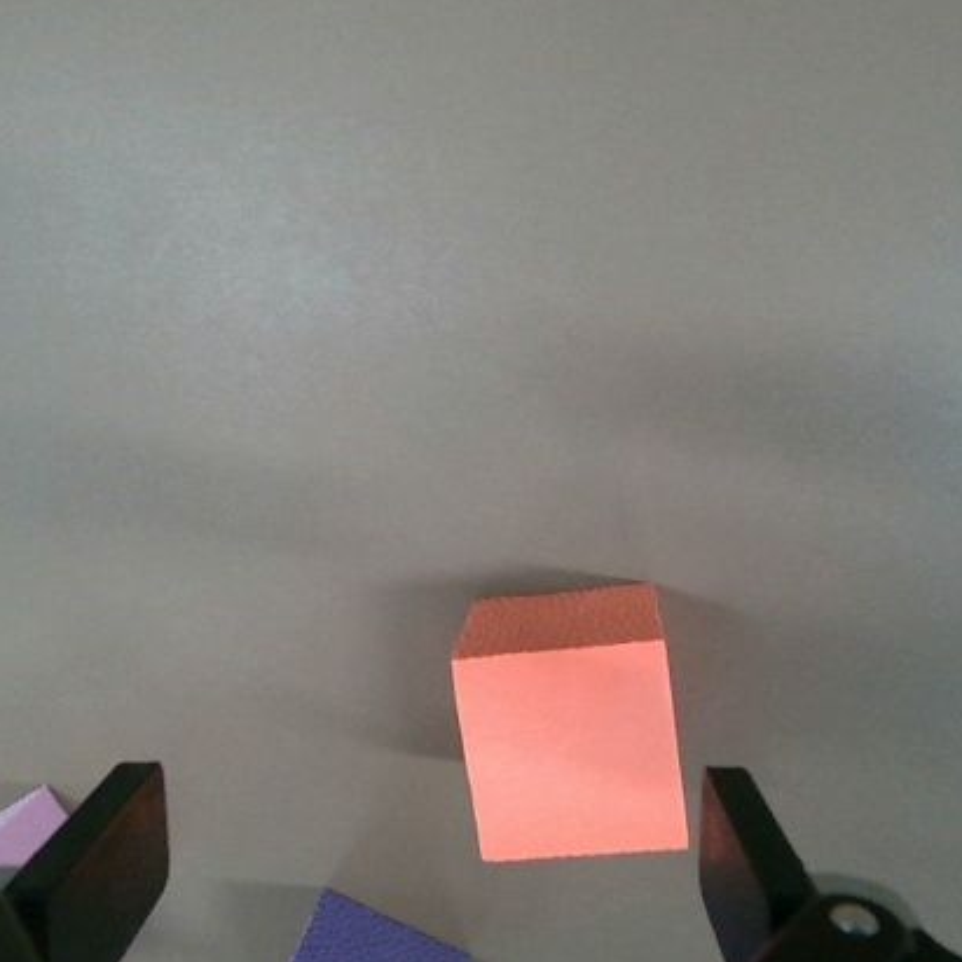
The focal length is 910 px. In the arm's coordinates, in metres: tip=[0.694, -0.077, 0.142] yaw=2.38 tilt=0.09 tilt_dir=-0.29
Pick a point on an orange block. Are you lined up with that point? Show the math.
Orange block: pixel (558, 675)
Spot straight below the gripper: (477, 658)
Error right in the image ≈ 0.023 m
Error up in the image ≈ -0.005 m
Image right, in the arm's axes = (cos(yaw), sin(yaw)) = (cos(2.38), sin(2.38)) = (-0.724, 0.690)
Image up, in the arm's axes = (-sin(yaw), cos(yaw)) = (-0.690, -0.724)
Move = error right * image right + error up * image up = 0.023 * (-0.724, 0.690) + (-0.005) * (-0.690, -0.724) = (-0.013, 0.019) m
New position = tip + move = (0.694, -0.077) + (-0.013, 0.019) = (0.681, -0.058) m
Distance to move = sqrt((-0.013)^2 + 0.019^2) = 0.023 m
Lined up (within 0.02 m)? 0.023 >= 0.02, so no
